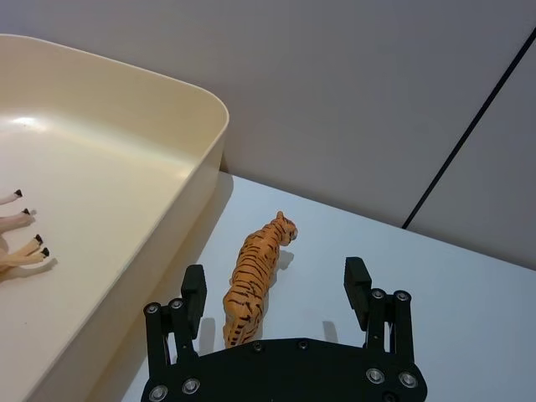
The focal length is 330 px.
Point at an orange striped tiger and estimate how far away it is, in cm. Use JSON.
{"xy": [252, 280], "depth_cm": 19.1}
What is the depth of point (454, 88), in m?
0.220
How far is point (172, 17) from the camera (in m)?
0.245
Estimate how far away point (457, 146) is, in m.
0.246
